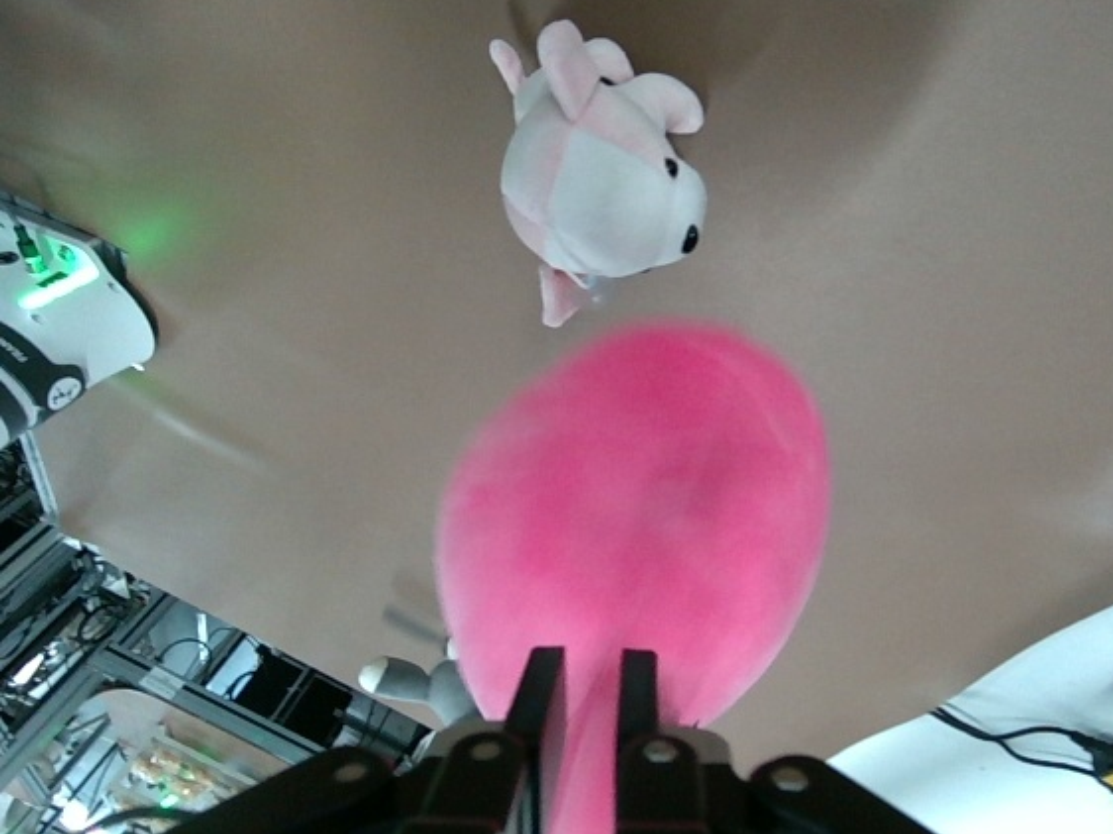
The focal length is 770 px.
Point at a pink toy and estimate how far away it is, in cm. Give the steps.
Location: (601, 197)
Edge pixels: (502, 178), (686, 163)
Span in the image = √((686 − 502)² + (178 − 163)²) = 185 px
Real span ≈ 9.2 cm
Distance from the camera = focal length × real span / span in the image = 770 × 9.2 / 185 = 38.3 cm
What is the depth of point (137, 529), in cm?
125.9
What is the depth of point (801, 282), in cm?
55.4
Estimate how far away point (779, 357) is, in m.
0.60
